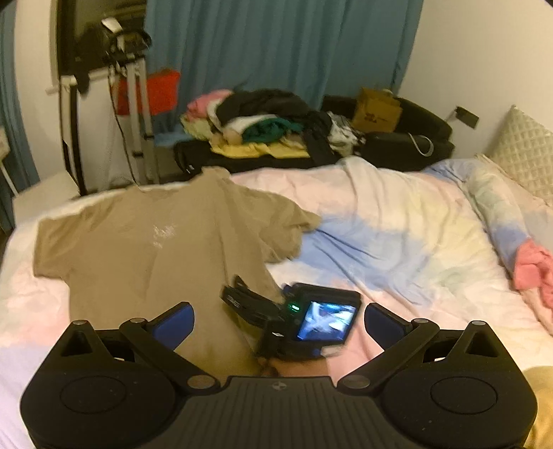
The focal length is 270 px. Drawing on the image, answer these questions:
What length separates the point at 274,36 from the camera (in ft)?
4.255

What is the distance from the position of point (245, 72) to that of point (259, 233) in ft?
4.248

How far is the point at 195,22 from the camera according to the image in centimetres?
113.7

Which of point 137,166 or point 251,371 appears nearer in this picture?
point 251,371

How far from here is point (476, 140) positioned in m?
1.209

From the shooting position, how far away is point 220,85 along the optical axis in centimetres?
143.1

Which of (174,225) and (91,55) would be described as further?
(91,55)

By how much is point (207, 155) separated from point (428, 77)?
154.5 cm

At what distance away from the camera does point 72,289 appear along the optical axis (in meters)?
0.371

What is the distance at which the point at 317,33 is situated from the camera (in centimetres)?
132.6

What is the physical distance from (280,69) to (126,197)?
132.7cm

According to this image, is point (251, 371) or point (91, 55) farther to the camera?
point (91, 55)

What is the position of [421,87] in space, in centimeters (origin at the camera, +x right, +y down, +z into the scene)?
(100.2, -98.2, 148.0)

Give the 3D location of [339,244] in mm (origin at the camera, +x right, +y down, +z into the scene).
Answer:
(133, 41, 552)

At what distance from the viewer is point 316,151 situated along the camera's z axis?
124.0cm

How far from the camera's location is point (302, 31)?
1.294 meters

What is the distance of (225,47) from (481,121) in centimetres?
156.4

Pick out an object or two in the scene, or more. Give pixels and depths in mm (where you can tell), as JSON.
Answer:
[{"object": "exercise machine", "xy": [133, 106], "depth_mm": 909}, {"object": "pink garment", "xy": [536, 267]}, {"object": "bed", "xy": [384, 235], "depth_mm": 596}, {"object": "tan T-shirt", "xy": [153, 249], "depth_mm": 459}]
